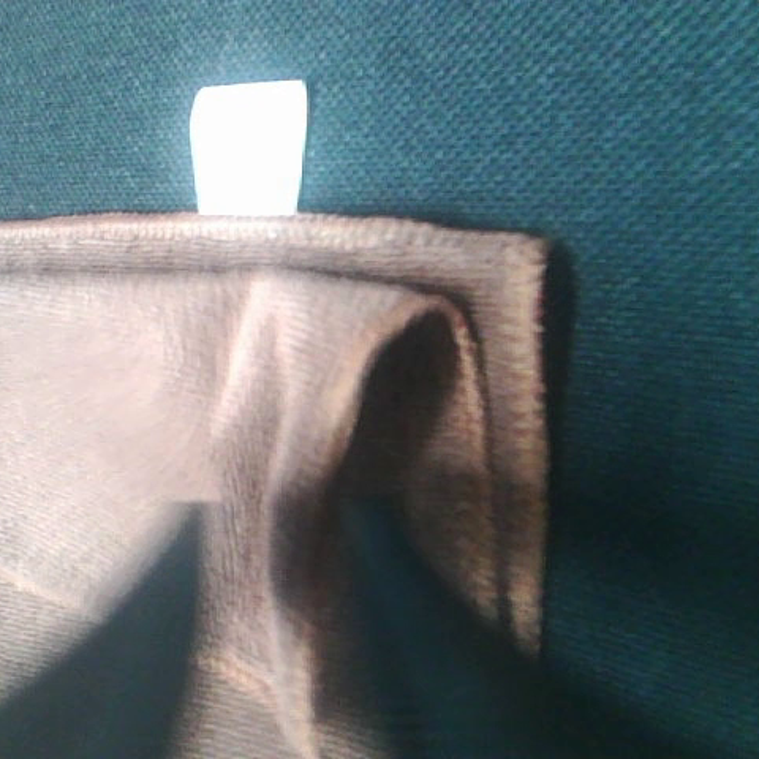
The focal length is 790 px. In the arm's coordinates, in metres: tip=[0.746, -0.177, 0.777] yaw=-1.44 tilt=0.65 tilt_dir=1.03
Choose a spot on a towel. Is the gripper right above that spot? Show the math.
Towel: at (11, 402)
Where the gripper would land: (355, 525)
Offset right in the image ≈ -0.073 m
Offset up in the image ≈ 0.022 m
Image right, in the arm's axes = (cos(yaw), sin(yaw)) = (cos(-1.44), sin(-1.44)) = (0.130, -0.991)
Image up, in the arm's axes = (-sin(yaw), cos(yaw)) = (0.991, 0.130)
Move = offset right * image right + offset up * image up = -0.073 * (0.130, -0.991) + 0.022 * (0.991, 0.130) = (0.012, 0.075) m
Target = tip + move = (0.746, -0.177) + (0.012, 0.075) = (0.758, -0.102) m
Distance to move = sqrt(0.012^2 + 0.075^2) = 0.076 m
Lined up (within 0.02 m)? 0.076 >= 0.02, so no
